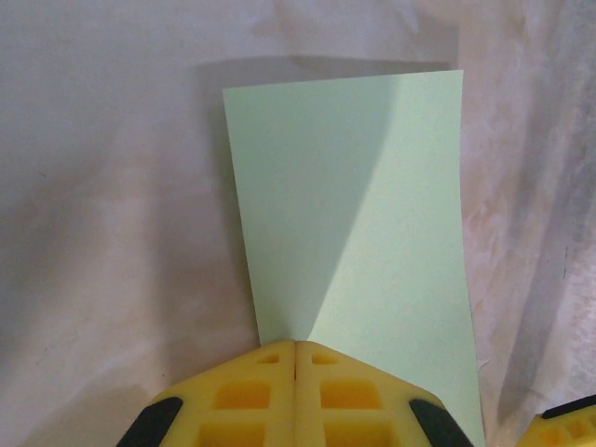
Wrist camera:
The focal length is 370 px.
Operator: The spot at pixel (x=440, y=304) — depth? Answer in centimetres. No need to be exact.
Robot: 14 cm.
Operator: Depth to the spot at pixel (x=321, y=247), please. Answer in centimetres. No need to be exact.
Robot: 10 cm.
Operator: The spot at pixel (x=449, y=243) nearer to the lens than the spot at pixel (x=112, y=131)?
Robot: No.
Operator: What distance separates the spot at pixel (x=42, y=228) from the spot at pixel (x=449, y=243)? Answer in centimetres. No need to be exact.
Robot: 13 cm.
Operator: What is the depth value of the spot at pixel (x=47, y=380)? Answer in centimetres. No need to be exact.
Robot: 6 cm.
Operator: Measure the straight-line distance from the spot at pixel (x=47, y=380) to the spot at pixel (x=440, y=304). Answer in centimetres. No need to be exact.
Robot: 12 cm.
